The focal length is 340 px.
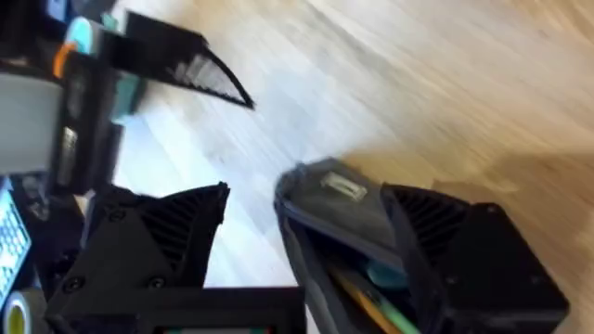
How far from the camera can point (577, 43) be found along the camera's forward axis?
0.253 m

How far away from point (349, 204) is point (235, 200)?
0.629ft

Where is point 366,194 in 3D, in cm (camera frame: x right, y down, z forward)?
(5.8, 2.8, 30.0)

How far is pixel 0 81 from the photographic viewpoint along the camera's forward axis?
18.6 centimetres

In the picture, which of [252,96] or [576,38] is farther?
[252,96]

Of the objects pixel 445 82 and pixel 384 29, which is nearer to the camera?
pixel 445 82

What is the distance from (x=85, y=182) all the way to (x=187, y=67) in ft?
0.375

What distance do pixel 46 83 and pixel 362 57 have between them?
263 millimetres

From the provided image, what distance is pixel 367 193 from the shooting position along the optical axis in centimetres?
30.2

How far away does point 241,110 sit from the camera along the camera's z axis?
0.426 metres

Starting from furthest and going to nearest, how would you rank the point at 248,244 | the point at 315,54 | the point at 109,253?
the point at 248,244
the point at 315,54
the point at 109,253

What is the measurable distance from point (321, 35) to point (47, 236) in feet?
1.964

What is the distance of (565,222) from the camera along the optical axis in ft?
0.825

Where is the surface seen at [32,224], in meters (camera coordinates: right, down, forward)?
(-0.485, 0.112, 0.613)

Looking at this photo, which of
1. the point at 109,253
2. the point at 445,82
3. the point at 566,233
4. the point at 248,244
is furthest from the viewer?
the point at 248,244

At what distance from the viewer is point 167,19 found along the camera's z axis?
20.17 inches

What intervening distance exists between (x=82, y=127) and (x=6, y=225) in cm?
60.1

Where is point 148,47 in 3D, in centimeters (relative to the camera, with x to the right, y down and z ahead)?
(-10.6, -8.0, 23.6)

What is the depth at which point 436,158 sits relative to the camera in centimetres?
30.1

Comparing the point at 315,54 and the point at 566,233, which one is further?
the point at 315,54

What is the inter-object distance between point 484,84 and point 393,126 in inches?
3.24

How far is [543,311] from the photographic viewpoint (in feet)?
0.316

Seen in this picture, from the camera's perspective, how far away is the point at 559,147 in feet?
0.840
